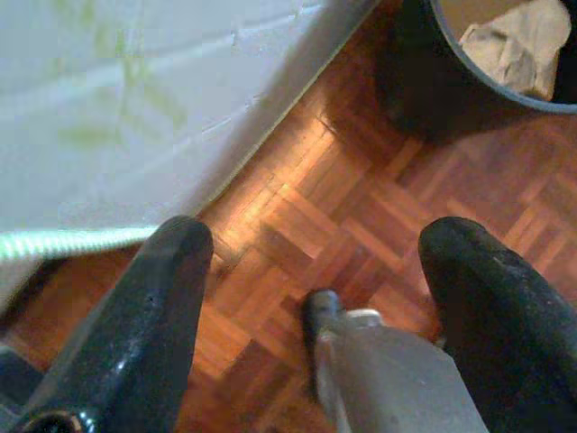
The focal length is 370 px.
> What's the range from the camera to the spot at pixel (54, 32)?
It's about 132 mm away.
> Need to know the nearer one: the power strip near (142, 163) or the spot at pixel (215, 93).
I don't see any power strip in this image.
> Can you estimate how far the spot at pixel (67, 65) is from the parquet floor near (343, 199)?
Roughly 529 mm.
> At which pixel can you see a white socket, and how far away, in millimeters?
I'd need a view that shows the white socket, and this one doesn't.
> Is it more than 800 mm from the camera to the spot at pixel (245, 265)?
Nope.
